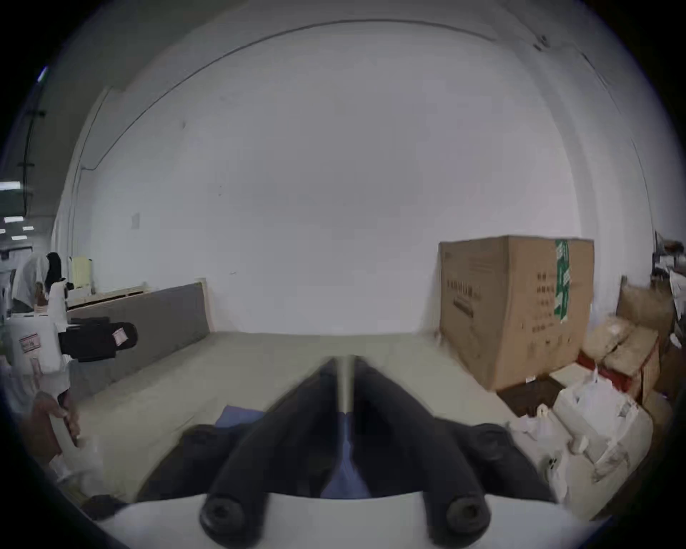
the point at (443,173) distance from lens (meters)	0.975
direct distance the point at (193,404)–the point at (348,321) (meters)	0.880
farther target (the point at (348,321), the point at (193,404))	point at (348,321)
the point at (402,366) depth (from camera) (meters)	0.746
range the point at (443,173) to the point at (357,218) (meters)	0.572
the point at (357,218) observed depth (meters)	1.078
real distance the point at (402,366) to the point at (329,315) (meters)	0.537
